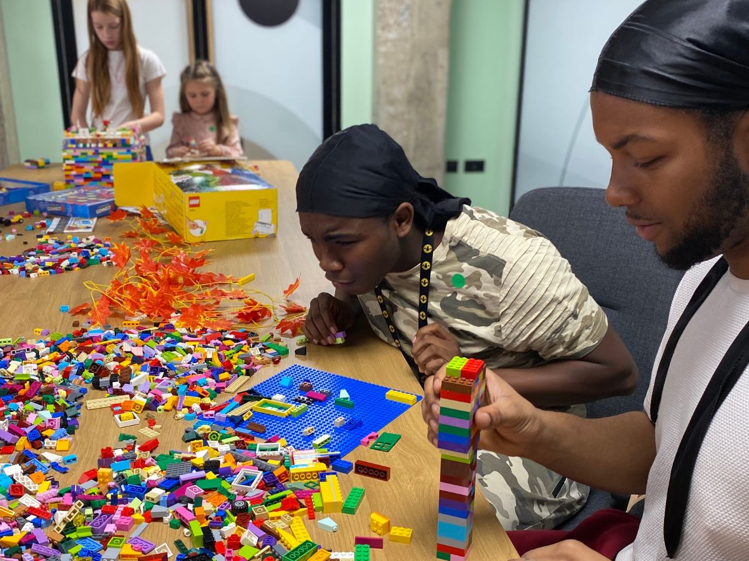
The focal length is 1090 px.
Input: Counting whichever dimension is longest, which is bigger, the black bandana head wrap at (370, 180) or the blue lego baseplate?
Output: the blue lego baseplate
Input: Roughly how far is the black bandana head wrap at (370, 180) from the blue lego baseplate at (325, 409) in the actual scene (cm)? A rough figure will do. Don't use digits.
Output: thirty-five centimetres
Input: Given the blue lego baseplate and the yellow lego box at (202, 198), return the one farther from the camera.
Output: the yellow lego box
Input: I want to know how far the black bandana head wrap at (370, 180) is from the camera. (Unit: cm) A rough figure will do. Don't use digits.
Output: one hundred sixty centimetres
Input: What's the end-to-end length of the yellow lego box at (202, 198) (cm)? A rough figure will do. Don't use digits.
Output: thirty-four centimetres
